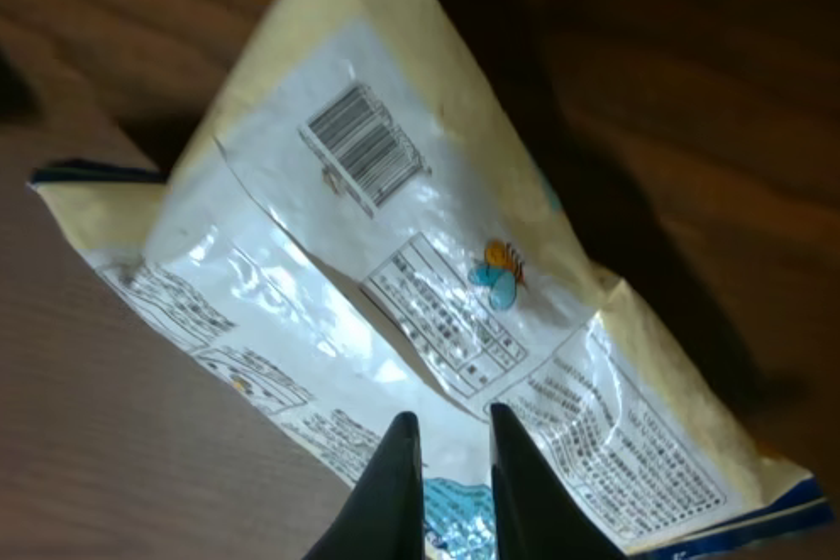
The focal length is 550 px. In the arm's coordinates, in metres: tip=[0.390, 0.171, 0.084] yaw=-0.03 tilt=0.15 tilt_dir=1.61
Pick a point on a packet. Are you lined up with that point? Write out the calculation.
Packet: pixel (348, 256)
Spot straight below the gripper: (441, 333)
Offset right in the image ≈ -0.023 m
Offset up in the image ≈ 0.021 m
Image right, in the arm's axes = (cos(yaw), sin(yaw)) = (cos(-0.03), sin(-0.03)) = (1.000, -0.030)
Image up, in the arm's axes = (-sin(yaw), cos(yaw)) = (0.030, 1.000)
Move = offset right · image right + offset up · image up = -0.023 · (1.000, -0.030) + 0.021 · (0.030, 1.000) = (-0.022, 0.022) m
Target = tip + move = (0.390, 0.171) + (-0.022, 0.022) = (0.368, 0.193) m
Length of the move = √((-0.022)² + 0.022²) = 0.031 m
Lined up (within 0.02 m)? 0.031 ≥ 0.02, so no
